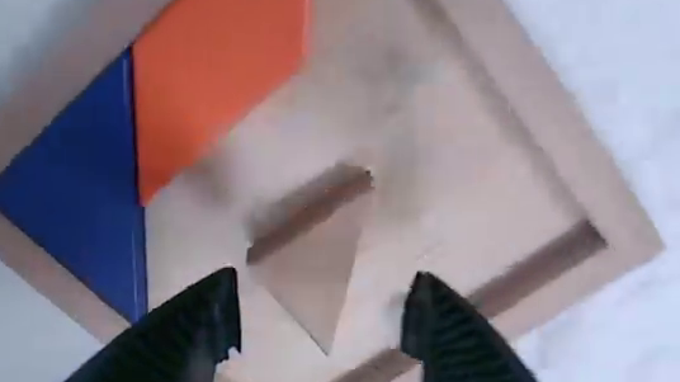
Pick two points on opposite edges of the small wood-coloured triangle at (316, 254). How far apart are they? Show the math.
Physical span ≈ 2.3 cm
Opposite edges: (259, 240), (352, 264)
Span in the image = √((352 − 259)² + (264 − 240)²) = 96 px
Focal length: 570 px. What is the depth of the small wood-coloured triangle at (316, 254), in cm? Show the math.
Depth = focal length × physical span ÷ span in the image = 570 × 2.3 ÷ 96 = 13.7 cm
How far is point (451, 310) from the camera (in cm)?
10.8
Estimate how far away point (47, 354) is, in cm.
15.3
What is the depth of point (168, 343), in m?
0.101
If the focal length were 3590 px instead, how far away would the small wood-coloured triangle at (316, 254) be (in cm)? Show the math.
Depth = focal length × physical span ÷ span in the image = 3590 × 2.3 ÷ 96 = 86.0 cm
